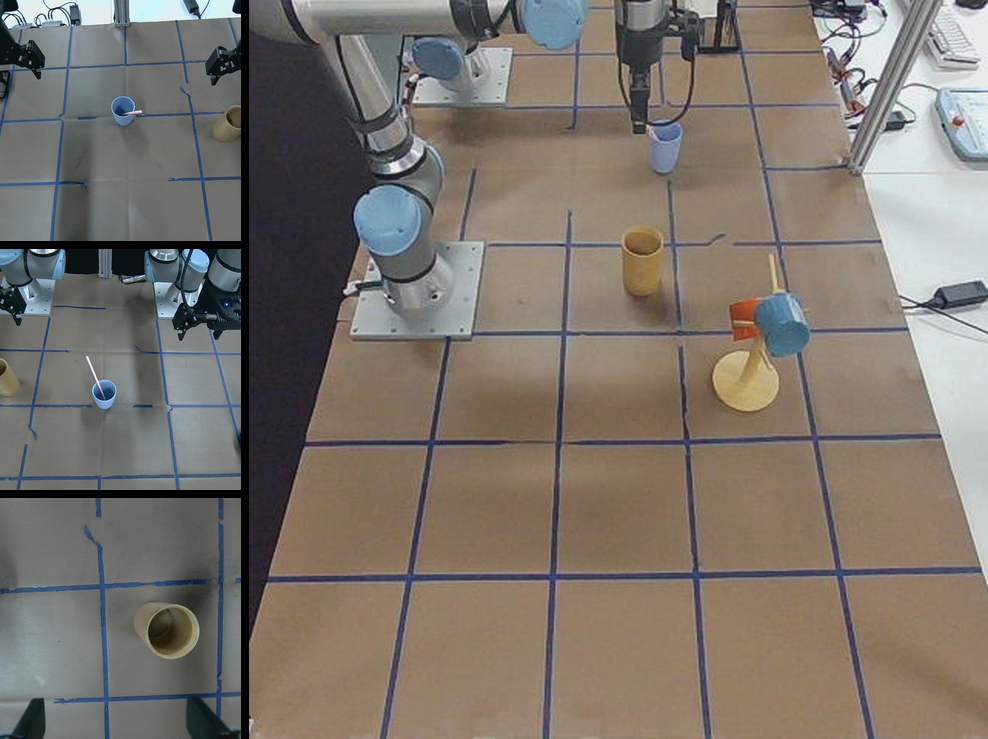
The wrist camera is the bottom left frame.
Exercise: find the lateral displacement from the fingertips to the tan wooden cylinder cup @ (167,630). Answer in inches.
5.0 inches to the right.
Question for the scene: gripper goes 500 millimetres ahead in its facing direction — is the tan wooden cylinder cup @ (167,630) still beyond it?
No.
